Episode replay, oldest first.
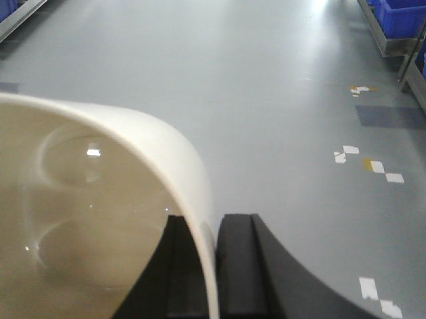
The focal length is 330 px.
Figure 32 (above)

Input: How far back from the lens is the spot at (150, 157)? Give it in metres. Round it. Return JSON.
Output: {"answer_m": 0.1}
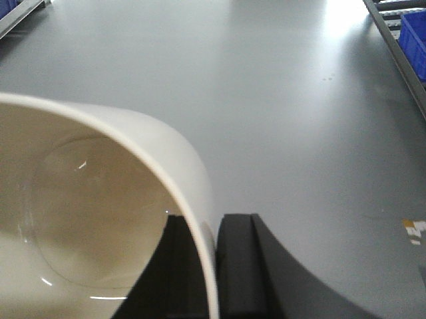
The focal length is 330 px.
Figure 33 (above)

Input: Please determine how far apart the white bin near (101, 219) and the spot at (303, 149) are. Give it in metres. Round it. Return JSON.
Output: {"answer_m": 1.4}
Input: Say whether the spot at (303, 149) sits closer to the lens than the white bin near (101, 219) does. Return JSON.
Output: {"answer": false}
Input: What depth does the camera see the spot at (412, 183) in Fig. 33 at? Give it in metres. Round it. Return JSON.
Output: {"answer_m": 1.3}
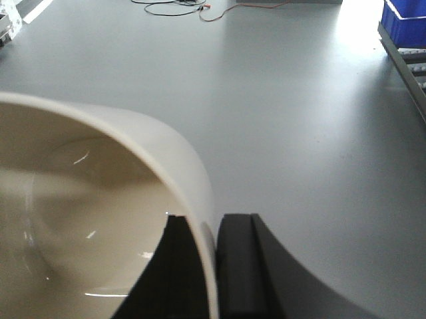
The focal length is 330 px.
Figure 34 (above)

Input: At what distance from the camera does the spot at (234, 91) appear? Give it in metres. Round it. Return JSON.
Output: {"answer_m": 1.9}
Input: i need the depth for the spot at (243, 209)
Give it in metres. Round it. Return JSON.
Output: {"answer_m": 1.3}
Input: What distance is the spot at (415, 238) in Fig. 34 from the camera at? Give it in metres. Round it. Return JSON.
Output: {"answer_m": 1.2}
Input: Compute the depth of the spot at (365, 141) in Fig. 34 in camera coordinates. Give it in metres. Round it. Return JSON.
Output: {"answer_m": 1.6}
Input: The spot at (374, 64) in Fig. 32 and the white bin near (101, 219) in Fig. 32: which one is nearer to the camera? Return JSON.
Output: {"answer": "white bin near (101, 219) in Fig. 32"}
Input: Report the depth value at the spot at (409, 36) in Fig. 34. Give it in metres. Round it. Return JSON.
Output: {"answer_m": 1.7}
